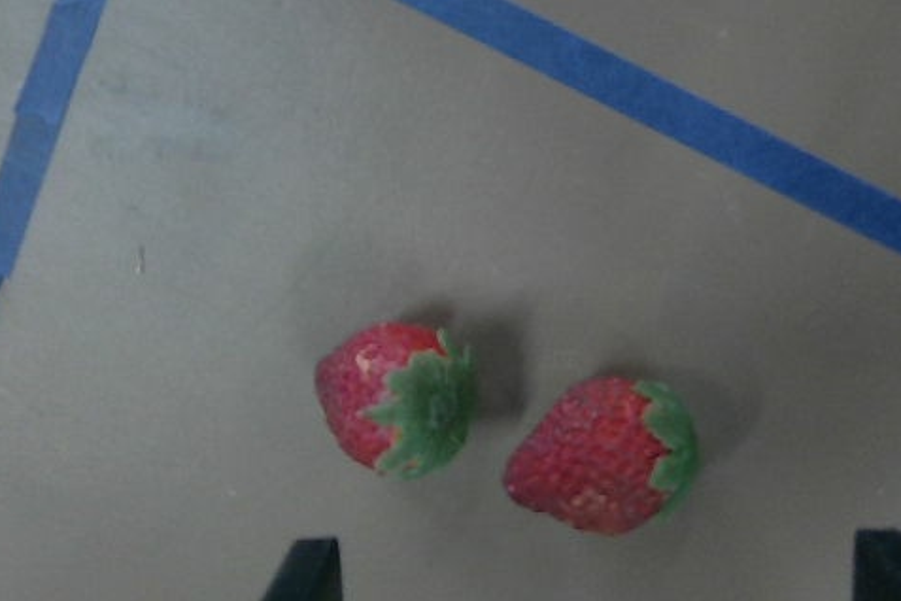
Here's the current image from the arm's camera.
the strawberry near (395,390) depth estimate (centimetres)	16.9
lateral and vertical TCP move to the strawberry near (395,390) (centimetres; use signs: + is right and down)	-3.7, -2.8
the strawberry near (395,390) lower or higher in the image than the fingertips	higher
